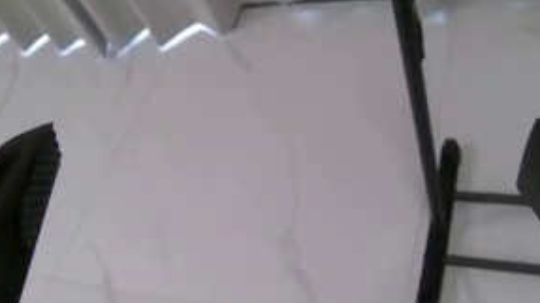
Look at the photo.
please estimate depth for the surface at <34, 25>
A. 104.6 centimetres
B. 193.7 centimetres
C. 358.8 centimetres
B.
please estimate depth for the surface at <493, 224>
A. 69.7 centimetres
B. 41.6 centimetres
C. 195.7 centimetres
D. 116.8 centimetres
D.
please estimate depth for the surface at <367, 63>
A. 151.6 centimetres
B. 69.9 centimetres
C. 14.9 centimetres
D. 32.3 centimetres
A.
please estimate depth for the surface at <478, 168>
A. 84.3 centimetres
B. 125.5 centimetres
B.
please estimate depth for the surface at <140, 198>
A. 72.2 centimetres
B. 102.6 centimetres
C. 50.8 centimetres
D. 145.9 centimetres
D.
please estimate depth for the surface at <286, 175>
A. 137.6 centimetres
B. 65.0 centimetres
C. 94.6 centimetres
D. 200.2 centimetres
A.
